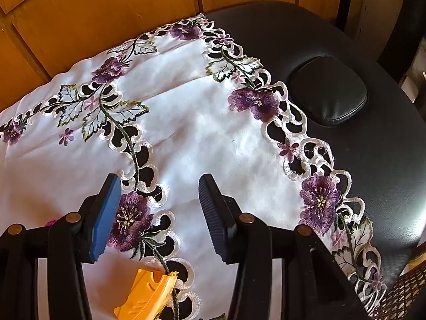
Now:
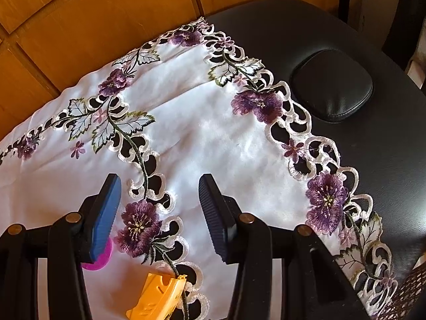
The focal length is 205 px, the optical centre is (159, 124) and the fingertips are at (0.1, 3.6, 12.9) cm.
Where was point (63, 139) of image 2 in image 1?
[52, 125]
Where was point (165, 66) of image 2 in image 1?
[162, 57]
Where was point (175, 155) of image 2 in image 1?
[169, 148]
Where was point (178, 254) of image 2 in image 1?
[169, 249]
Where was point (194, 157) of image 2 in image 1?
[189, 150]
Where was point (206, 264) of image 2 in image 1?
[198, 261]
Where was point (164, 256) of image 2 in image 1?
[154, 251]
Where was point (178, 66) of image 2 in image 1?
[176, 59]
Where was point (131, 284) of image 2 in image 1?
[118, 280]
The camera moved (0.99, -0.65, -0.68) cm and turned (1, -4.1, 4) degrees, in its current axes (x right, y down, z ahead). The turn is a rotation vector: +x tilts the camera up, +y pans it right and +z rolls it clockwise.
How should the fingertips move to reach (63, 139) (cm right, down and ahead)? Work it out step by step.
In image 1: (52, 125)
Lens distortion: too large to triangulate
Depth: about 29.7 cm
Right of the camera: about -15.2 cm
Down from the camera: about 2.4 cm
From the fingertips = (right, down, depth) - fingertips = (-15.2, 2.4, 29.7) - (0.1, 3.6, 12.9) = (-15.3, -1.2, 16.8) cm
Between the fingers? no
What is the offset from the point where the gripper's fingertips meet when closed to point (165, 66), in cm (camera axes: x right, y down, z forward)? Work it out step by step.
In image 1: (162, 57)
Lens distortion: small
Corrected for the turn = (162, 57) rotated by (-1, 4.1, -4) degrees = (172, 60)
Shift in x = 172 - 165 = 7 px, too small to triangulate
Depth: about 30.6 cm
Right of the camera: about 0.9 cm
Down from the camera: about -8.9 cm
From the fingertips = (right, down, depth) - fingertips = (0.9, -8.9, 30.6) - (0.1, 3.6, 12.9) = (0.8, -12.5, 17.7) cm
Between the fingers? no
